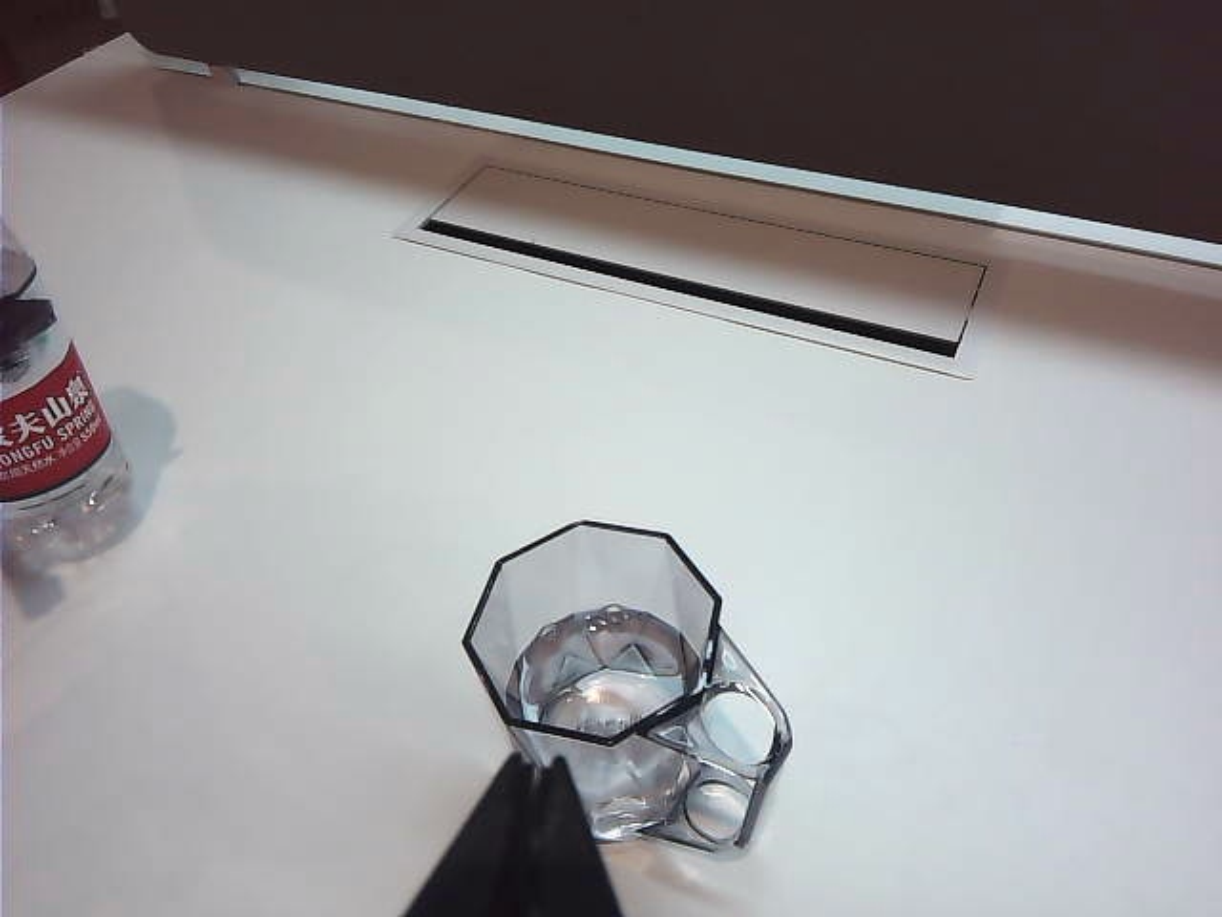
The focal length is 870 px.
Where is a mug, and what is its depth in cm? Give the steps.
Position in the image: (604, 658)
Endpoints: (543, 539), (716, 849)
Size in pixels = sqrt((716 - 543)^2 + (849 - 539)^2) = 355 px
Real size: about 13.4 cm
Distance from the camera = focal length * real size / size in pixels = 870 * 13.4 / 355 = 32.8 cm
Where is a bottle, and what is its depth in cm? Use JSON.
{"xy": [65, 478], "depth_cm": 39.2}
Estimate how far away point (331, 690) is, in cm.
37.6
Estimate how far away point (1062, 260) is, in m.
0.55
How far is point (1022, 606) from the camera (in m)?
0.39
